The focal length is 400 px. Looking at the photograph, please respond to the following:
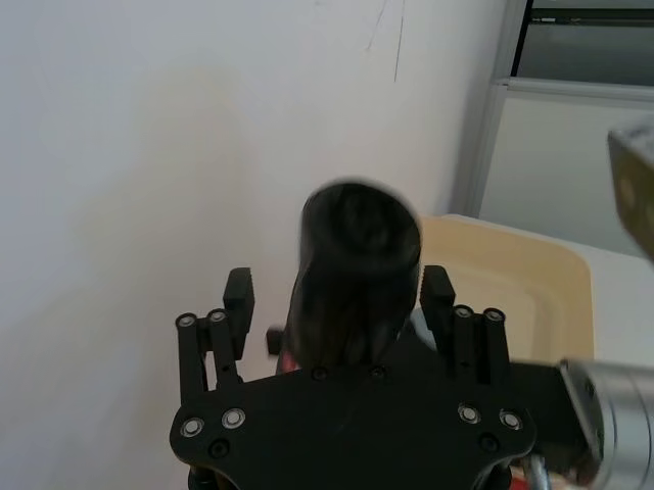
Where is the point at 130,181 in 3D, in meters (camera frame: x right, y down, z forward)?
(-0.089, -0.030, 0.181)

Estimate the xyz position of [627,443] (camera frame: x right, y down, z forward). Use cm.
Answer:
(12.3, 8.0, 16.2)

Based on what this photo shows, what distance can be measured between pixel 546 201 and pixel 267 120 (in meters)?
0.891

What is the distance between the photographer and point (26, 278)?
0.154 m

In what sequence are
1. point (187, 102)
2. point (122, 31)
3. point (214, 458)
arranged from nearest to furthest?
point (214, 458) < point (122, 31) < point (187, 102)

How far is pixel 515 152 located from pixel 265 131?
33.39 inches

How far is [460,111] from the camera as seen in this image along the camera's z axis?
0.777 metres

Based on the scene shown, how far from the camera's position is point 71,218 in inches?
6.41

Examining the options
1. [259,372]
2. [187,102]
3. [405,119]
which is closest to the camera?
[187,102]

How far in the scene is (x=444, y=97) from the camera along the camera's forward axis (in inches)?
24.89

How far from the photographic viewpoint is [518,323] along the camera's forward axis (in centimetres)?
56.3

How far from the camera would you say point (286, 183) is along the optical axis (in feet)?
0.971

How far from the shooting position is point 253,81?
0.770 feet

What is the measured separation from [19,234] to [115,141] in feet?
0.169

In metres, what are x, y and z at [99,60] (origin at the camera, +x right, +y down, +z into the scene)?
(-0.088, -0.072, 0.154)

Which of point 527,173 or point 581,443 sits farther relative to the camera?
point 527,173

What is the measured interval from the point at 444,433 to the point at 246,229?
191 mm

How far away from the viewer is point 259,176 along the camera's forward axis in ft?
0.865

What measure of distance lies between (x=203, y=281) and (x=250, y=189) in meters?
0.065

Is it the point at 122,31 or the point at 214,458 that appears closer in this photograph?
the point at 214,458

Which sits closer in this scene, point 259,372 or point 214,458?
point 214,458

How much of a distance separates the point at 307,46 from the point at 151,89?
0.135 m

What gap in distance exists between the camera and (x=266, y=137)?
260 mm
